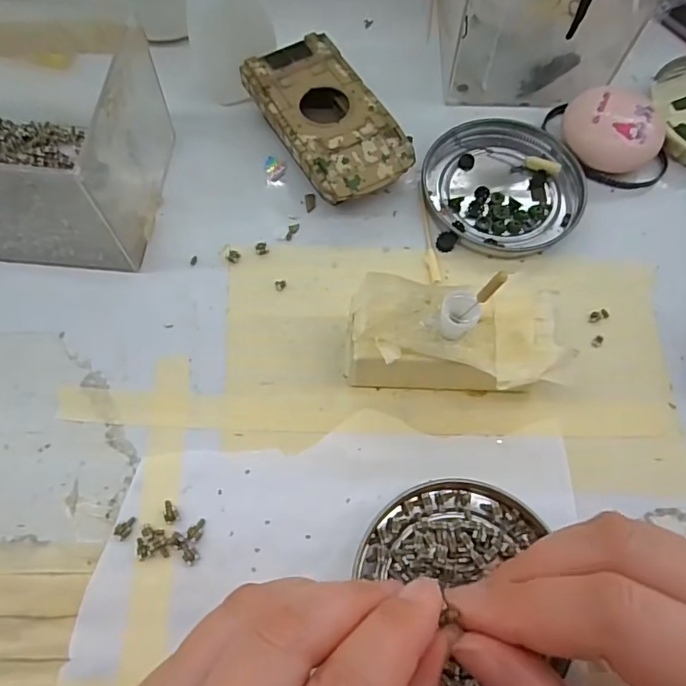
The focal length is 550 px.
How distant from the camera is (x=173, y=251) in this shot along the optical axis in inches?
10.39

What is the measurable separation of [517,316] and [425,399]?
0.052 metres

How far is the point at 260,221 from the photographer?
0.272 meters

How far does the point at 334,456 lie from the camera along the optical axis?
225 mm

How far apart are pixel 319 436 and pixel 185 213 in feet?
0.433

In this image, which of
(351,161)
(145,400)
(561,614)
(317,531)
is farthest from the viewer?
(351,161)

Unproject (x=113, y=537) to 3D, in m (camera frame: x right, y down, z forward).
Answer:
(-0.089, 0.075, 0.212)

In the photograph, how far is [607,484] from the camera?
22.3 cm

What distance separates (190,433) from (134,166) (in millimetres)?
144

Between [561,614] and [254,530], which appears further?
[254,530]

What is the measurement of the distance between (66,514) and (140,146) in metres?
0.183

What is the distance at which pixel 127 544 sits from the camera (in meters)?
0.211

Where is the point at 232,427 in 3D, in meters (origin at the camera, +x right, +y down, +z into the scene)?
(-0.047, 0.036, 0.231)

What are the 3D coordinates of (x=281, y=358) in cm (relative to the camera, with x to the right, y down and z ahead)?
(-2.7, 0.7, 24.3)

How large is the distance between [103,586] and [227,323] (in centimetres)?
11.6

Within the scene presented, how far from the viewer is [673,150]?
283 mm

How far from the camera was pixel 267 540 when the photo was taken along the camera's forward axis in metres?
0.213

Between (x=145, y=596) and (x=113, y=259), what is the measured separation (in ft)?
0.482

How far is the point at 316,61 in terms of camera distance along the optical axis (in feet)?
0.926

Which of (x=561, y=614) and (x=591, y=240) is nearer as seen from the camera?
(x=561, y=614)

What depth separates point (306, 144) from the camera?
0.262 m

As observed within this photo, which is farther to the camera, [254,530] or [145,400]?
[145,400]

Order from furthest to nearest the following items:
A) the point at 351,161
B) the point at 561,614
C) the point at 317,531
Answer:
the point at 351,161, the point at 317,531, the point at 561,614
